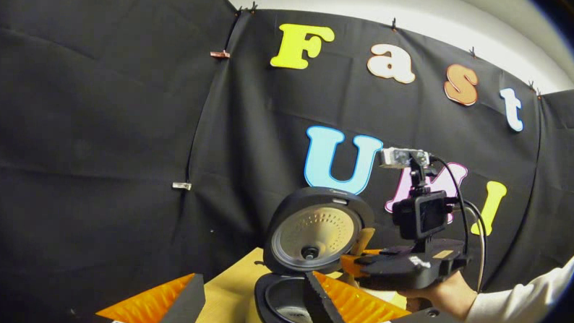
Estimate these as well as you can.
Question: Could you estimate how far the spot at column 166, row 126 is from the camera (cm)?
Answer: approximately 83.5 cm

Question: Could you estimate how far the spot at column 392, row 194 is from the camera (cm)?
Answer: approximately 92.1 cm

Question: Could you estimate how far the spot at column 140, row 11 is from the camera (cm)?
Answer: approximately 53.4 cm

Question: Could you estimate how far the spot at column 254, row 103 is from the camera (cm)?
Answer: approximately 105.9 cm

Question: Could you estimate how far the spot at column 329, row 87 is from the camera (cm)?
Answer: approximately 101.0 cm

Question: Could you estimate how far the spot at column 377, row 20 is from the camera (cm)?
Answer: approximately 99.6 cm

